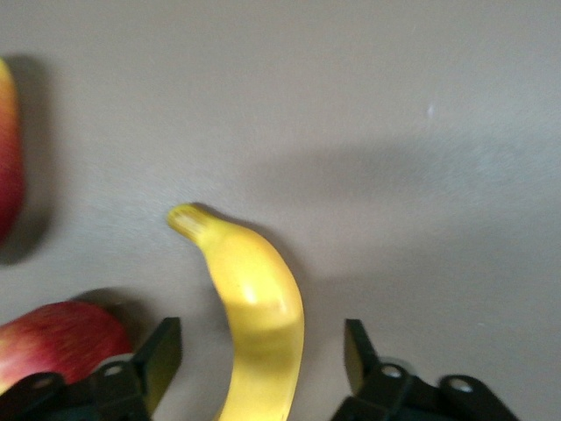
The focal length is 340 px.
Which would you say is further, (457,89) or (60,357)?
(457,89)

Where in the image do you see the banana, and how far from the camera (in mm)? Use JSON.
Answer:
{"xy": [257, 303], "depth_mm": 157}

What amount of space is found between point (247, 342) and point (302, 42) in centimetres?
16.0

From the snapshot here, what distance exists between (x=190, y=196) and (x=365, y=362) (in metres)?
0.127

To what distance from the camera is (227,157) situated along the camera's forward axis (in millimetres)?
191

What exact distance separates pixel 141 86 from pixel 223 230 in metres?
0.097

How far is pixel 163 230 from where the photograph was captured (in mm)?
195

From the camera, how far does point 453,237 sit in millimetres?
189

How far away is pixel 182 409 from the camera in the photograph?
200 mm

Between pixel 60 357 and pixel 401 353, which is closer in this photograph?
pixel 60 357

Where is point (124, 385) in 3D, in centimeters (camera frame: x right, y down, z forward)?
(-4.8, 5.1, 10.1)

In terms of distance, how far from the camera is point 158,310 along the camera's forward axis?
19.7 cm

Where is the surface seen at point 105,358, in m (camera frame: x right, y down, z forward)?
(-0.084, 0.068, 0.159)

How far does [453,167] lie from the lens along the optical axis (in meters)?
0.187

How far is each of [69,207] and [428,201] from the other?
0.204 meters

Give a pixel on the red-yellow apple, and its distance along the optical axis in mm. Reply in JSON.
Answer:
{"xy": [54, 338], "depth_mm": 147}

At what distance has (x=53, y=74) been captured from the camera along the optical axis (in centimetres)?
19.1

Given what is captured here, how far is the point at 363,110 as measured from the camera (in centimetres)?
18.7
